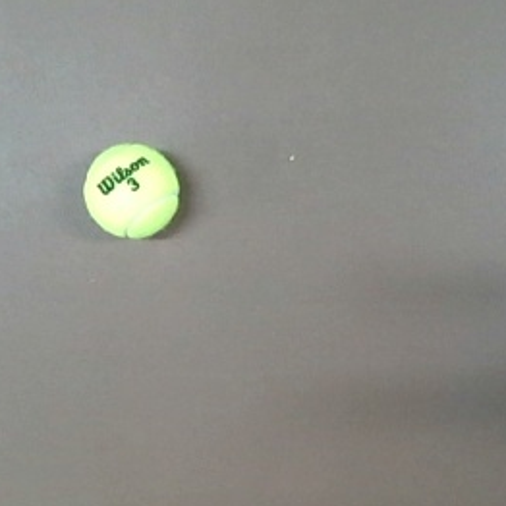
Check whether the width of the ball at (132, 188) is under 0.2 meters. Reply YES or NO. YES.
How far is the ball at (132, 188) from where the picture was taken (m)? 0.523 meters, roughly.
